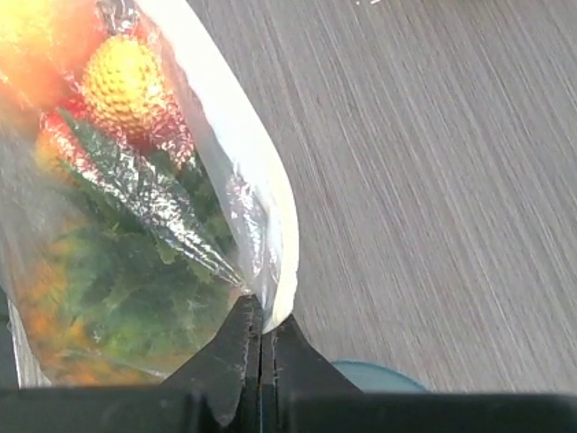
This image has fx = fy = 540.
estimated 3D distance, the surface at 454,358 to the surface at 309,381 (cm)	32.0
lens-to-surface at 6,118 distance (cm)	20.4
range to the surface at 454,358 (cm)	37.6
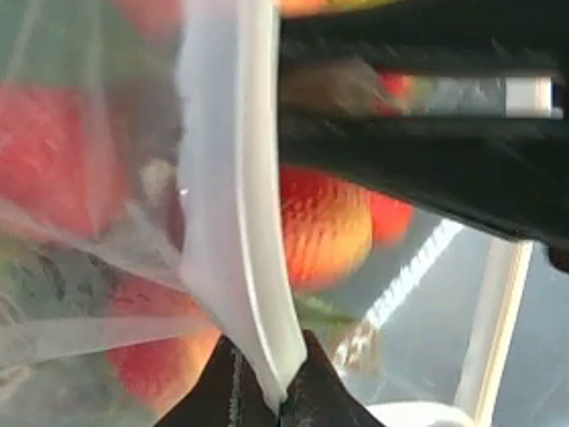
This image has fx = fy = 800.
estimated 3D distance, the surface at 545,269 to the surface at 358,84 (cm)	65.0
lens-to-surface at 488,39 distance (cm)	10.5
range to the surface at 358,84 (cm)	11.8
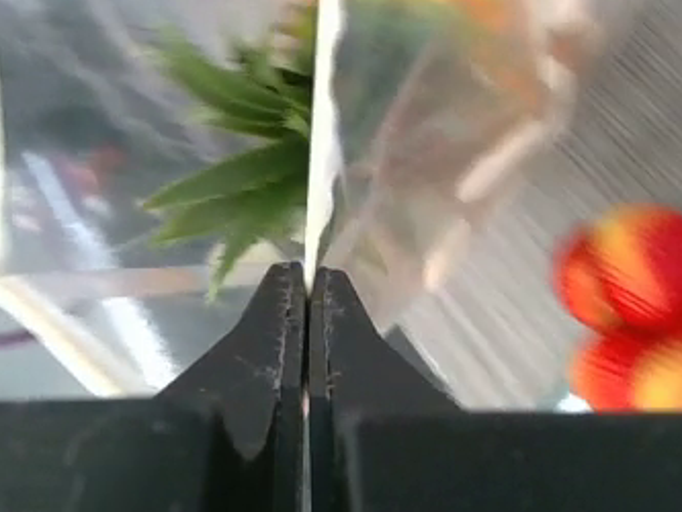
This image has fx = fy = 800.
estimated 3D distance, the surface at 482,285 to the surface at 140,453 (cm)	36.0
lens-to-surface at 482,285 distance (cm)	38.7
range to the surface at 564,314 (cm)	36.6
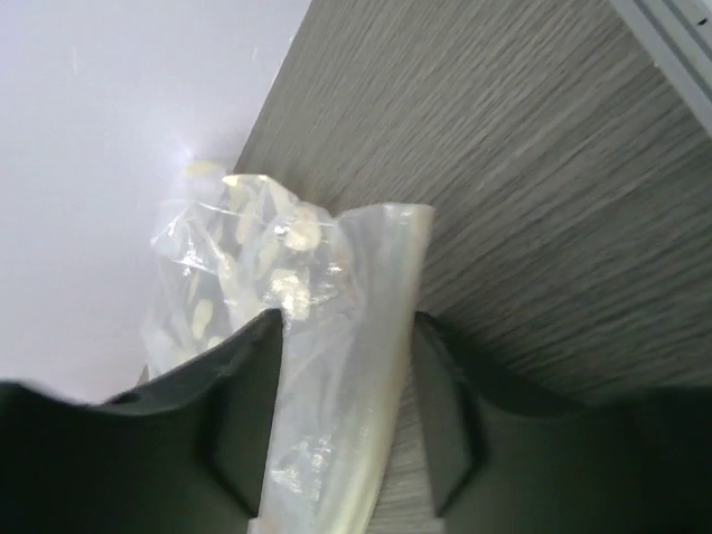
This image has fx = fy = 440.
estimated 3D distance, the surface at 147,183 to the surface at 180,498 (cm)	29.1
lens-to-surface at 180,498 distance (cm)	6.6
range to the surface at 147,183 (cm)	31.2
